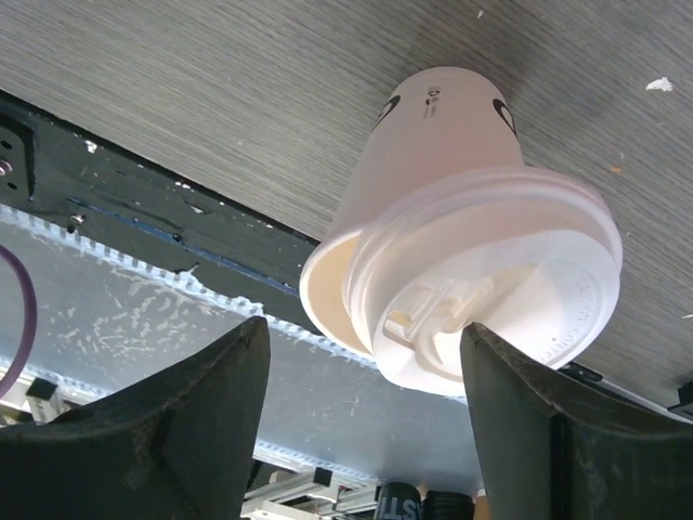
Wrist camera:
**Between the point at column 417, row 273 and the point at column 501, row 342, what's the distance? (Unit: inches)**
1.1 inches

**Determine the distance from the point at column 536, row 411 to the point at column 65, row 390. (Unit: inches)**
29.3 inches

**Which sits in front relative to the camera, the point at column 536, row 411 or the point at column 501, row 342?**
the point at column 536, row 411

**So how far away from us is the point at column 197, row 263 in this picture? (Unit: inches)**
14.1 inches

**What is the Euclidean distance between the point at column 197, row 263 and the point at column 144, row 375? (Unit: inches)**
11.2 inches

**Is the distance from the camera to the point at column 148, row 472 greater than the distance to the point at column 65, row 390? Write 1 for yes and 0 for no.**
0

